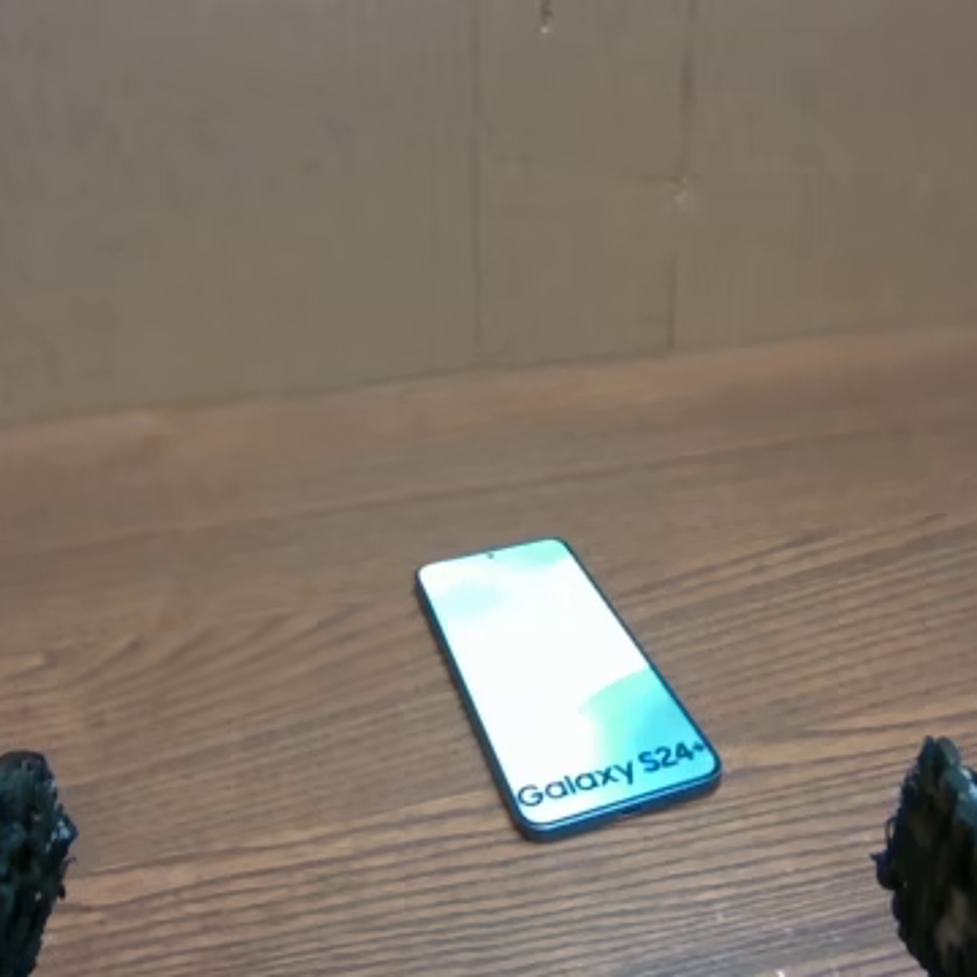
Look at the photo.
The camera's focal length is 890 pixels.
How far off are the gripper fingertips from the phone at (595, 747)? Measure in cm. 23.0 centimetres
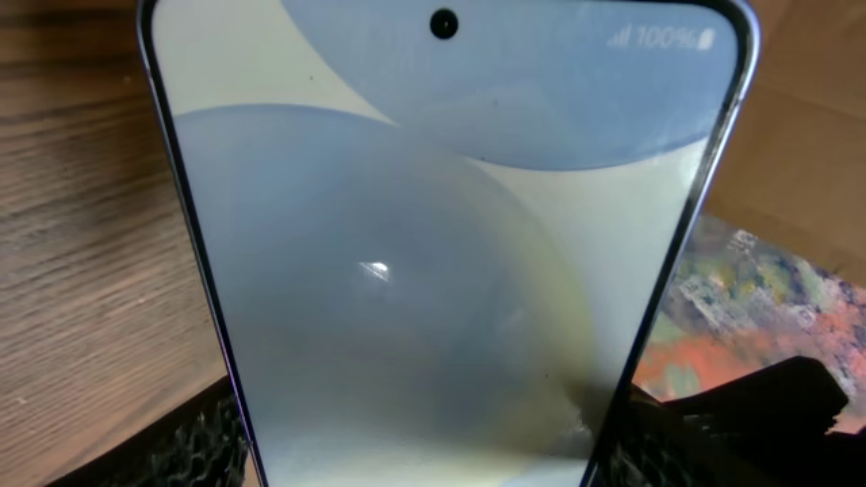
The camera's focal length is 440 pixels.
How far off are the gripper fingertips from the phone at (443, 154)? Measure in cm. 5.7 centimetres
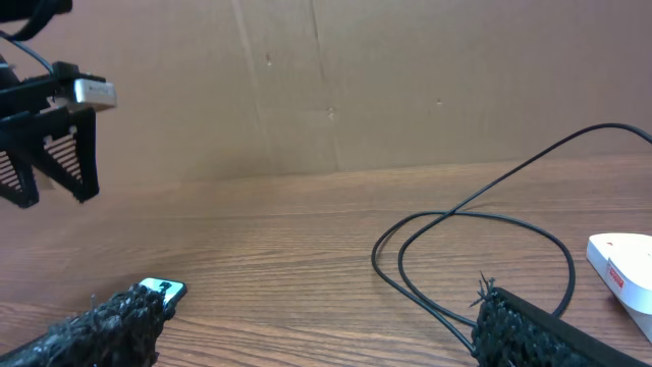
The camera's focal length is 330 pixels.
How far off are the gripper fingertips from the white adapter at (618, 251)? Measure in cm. 33.3 centimetres
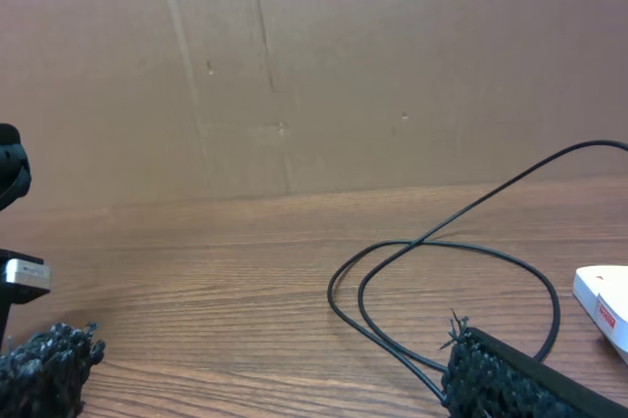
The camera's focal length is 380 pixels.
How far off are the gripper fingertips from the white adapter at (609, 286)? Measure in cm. 33.3 centimetres
